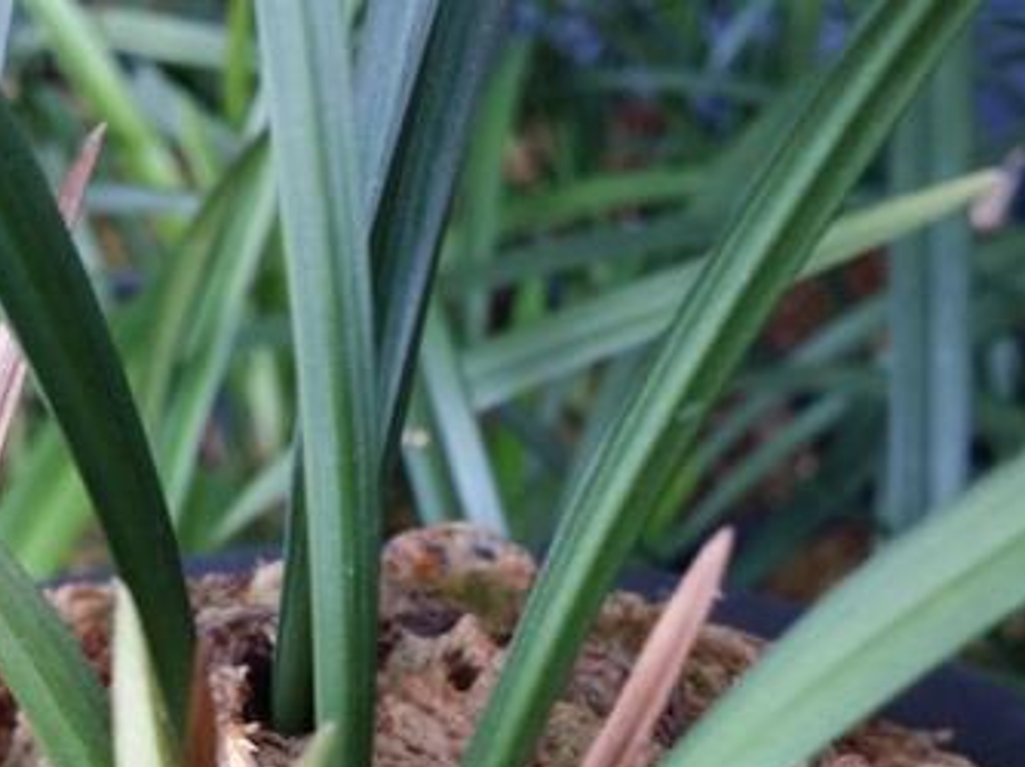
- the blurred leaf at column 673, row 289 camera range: 40 cm.
